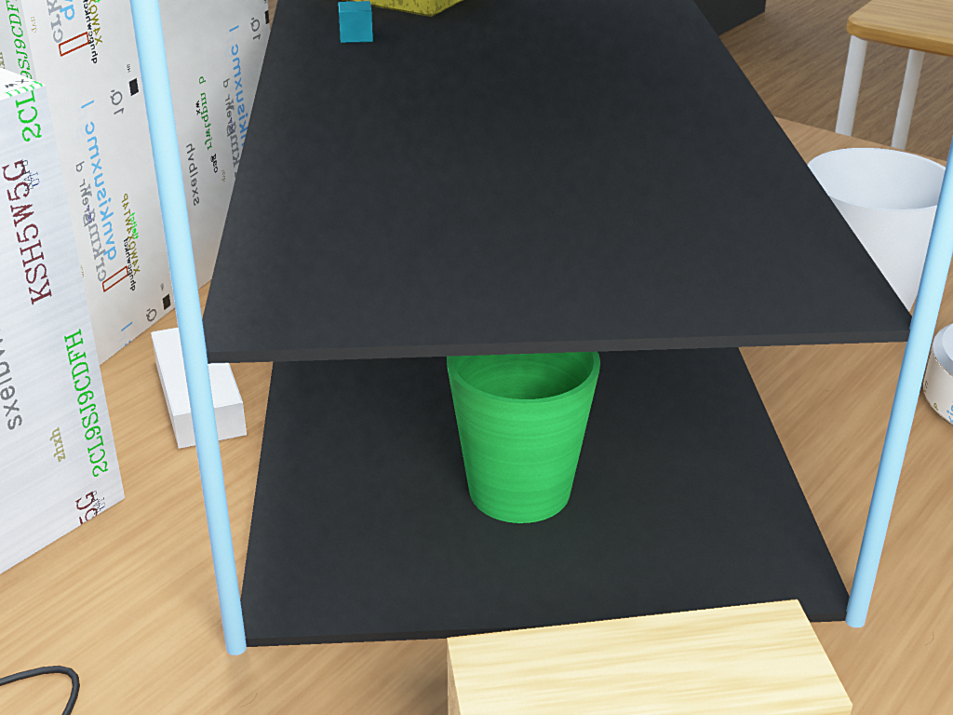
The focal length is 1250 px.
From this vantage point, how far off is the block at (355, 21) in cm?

Close to 72.8 centimetres.

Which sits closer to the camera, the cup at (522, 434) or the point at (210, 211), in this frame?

The cup at (522, 434) is nearer.

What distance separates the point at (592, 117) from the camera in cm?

63.8 centimetres, roughly.

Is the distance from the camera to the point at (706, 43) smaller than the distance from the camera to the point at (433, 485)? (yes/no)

no

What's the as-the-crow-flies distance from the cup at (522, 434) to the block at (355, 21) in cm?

~30.3 centimetres

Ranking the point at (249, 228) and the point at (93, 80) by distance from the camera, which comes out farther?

It's the point at (93, 80).

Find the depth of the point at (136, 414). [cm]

67.4 centimetres.

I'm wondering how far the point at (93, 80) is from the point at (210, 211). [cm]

The distance is about 14.2 centimetres.

